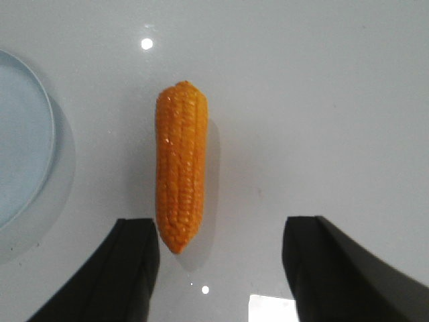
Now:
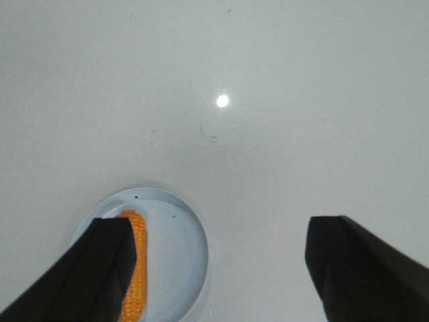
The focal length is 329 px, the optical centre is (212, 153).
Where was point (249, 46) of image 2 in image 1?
out of view
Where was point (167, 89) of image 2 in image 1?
out of view
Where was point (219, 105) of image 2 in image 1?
out of view
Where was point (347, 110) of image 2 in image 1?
out of view
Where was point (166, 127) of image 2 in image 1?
out of view
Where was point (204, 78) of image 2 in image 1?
out of view
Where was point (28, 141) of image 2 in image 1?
out of view
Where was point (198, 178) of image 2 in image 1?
[18, 25]
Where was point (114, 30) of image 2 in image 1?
out of view
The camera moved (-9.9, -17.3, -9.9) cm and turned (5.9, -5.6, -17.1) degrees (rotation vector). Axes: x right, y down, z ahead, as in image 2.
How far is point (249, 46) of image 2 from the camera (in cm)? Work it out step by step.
Match in image 1: out of view, so can't triangulate
Estimated depth ≈ 51.8 cm
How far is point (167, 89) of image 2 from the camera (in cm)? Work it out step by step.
Match in image 1: out of view, so can't triangulate
Estimated depth ≈ 50.4 cm
